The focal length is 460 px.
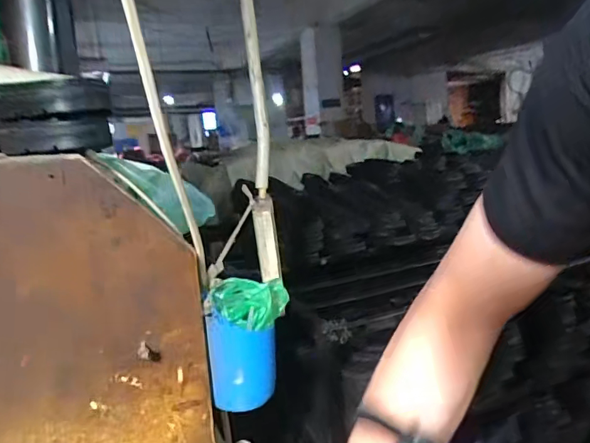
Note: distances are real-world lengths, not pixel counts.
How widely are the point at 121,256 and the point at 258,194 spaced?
1.083ft

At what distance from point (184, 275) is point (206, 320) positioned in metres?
0.059

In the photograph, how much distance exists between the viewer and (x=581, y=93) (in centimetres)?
26.0

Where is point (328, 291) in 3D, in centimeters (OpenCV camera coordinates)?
(7.0, 14.7, 95.8)

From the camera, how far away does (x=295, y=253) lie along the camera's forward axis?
3.976ft

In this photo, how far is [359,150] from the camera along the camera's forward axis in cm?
266.4

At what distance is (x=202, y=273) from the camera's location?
50.2 cm

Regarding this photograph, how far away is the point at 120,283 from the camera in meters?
0.448

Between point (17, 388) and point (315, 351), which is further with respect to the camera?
point (315, 351)

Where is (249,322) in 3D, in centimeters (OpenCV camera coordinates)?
(-5.1, 11.4, 51.3)

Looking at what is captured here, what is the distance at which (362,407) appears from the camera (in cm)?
40.3

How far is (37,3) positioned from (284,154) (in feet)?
6.551

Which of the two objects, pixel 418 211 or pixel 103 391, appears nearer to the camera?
pixel 103 391

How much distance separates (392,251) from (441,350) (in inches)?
36.57

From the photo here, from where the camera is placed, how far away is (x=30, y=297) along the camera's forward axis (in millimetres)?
416

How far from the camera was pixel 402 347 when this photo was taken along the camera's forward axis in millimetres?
407

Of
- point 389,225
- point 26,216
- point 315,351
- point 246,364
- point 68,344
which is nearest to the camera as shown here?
point 26,216

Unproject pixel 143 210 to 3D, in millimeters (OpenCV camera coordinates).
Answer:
(-150, -11, 453)

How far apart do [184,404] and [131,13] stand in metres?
0.395

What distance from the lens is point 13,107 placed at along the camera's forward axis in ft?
1.419

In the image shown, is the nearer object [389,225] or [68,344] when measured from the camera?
[68,344]

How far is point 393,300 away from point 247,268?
46.3 centimetres

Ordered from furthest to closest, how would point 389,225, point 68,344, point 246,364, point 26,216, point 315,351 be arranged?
point 389,225
point 315,351
point 246,364
point 68,344
point 26,216
